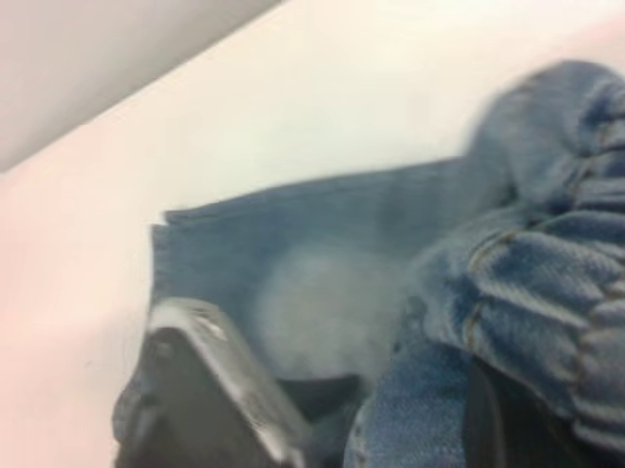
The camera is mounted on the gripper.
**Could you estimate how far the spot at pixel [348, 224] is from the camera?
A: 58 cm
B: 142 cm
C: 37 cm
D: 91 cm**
C

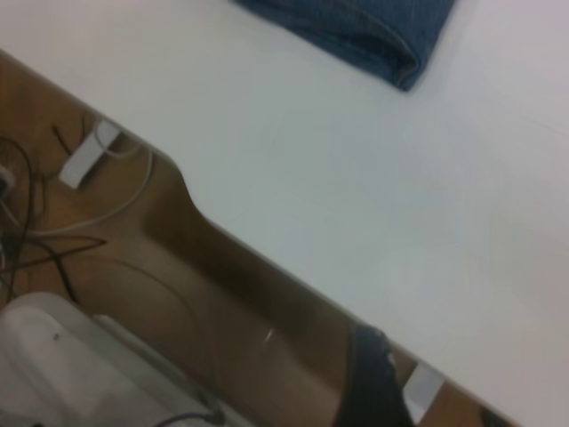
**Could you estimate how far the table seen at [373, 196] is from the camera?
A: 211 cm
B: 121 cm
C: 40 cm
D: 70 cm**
C

